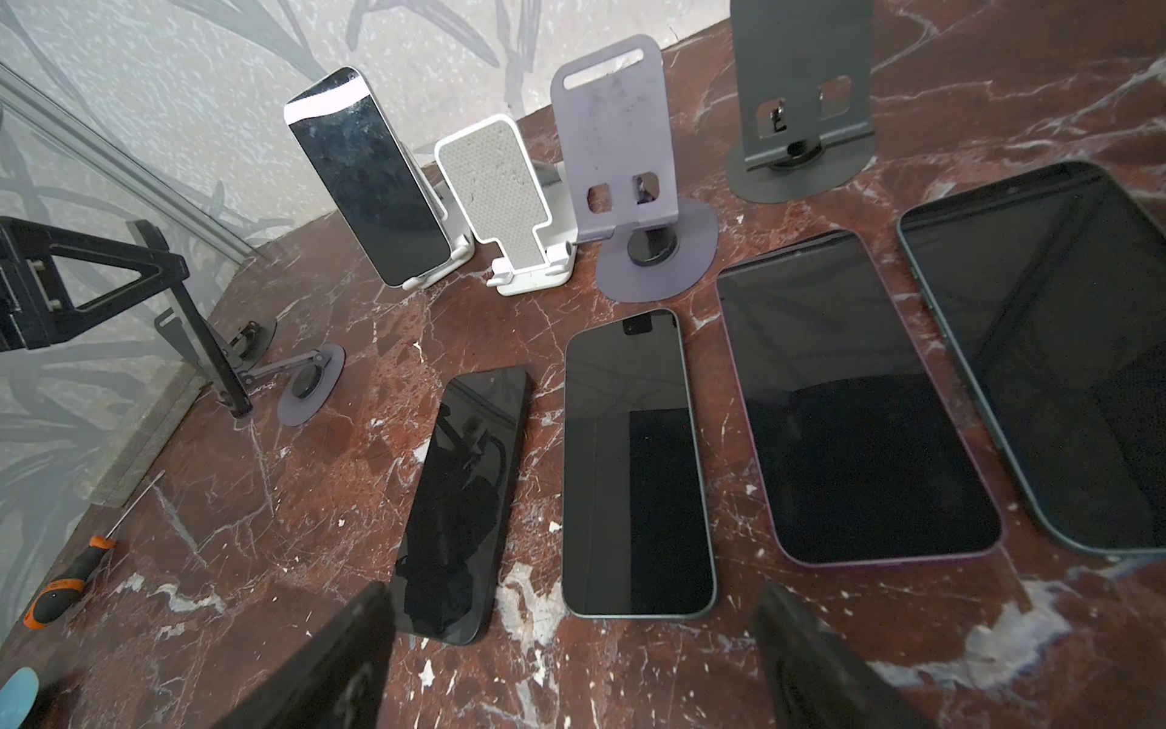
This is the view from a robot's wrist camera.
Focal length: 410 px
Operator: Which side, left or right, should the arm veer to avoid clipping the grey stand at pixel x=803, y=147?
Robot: left
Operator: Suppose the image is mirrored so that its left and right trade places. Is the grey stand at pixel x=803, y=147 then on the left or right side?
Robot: left
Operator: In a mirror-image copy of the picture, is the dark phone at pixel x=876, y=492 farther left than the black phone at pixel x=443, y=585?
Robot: yes
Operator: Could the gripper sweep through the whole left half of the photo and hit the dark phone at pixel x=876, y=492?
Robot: no
